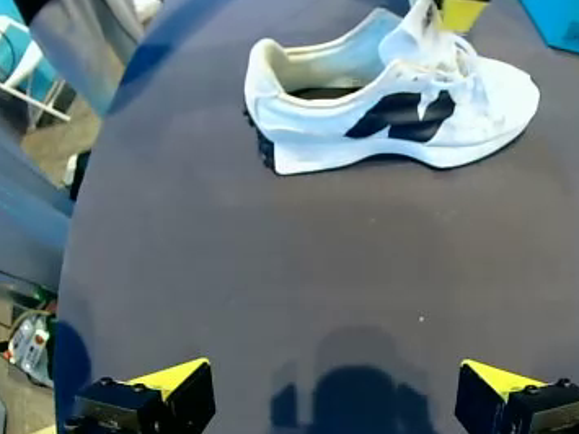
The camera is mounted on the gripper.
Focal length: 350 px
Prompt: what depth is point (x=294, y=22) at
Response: 43.5cm

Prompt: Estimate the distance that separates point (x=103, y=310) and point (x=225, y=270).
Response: 15.1cm

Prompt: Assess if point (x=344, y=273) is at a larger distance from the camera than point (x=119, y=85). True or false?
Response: false

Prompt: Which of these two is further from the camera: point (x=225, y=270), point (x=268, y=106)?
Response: point (x=225, y=270)

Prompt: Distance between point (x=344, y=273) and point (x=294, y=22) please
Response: 36.2cm

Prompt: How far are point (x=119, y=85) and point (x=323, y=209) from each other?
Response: 38.6cm

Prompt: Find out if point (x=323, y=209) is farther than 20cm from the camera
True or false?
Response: true

